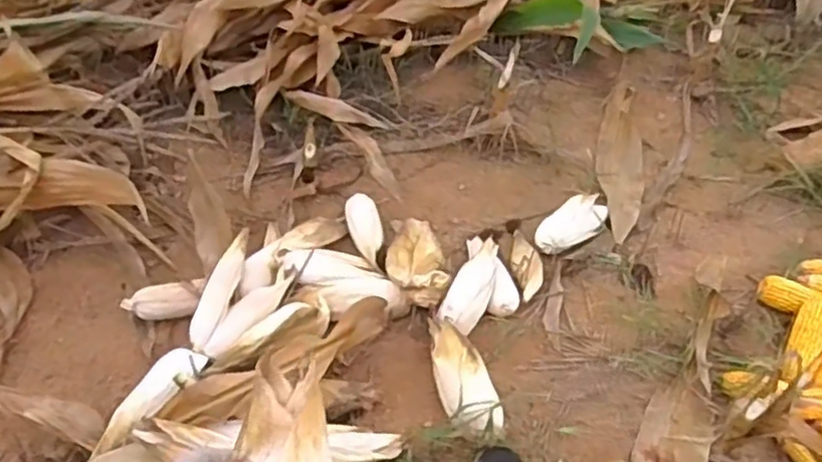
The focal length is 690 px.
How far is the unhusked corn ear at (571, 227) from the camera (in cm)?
133.2
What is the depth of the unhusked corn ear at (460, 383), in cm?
104.6
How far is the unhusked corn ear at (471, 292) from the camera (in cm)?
117.3
